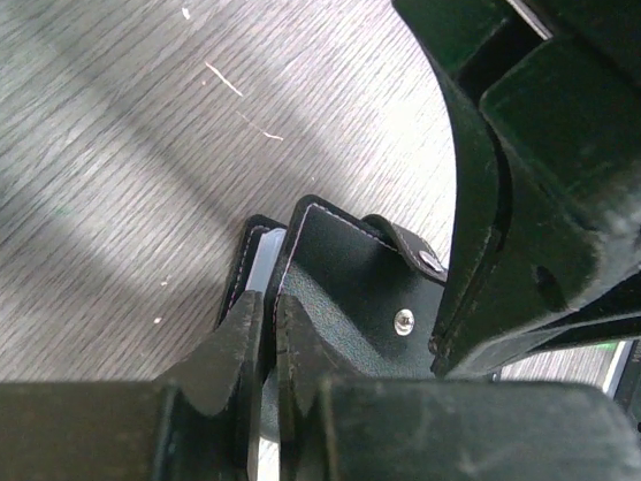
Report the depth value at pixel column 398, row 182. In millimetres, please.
217 millimetres
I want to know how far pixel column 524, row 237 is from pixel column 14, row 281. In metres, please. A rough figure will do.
0.13 metres
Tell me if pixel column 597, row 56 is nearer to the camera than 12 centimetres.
yes
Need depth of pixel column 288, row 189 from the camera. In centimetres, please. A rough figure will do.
18 centimetres
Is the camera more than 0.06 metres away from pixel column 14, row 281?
yes
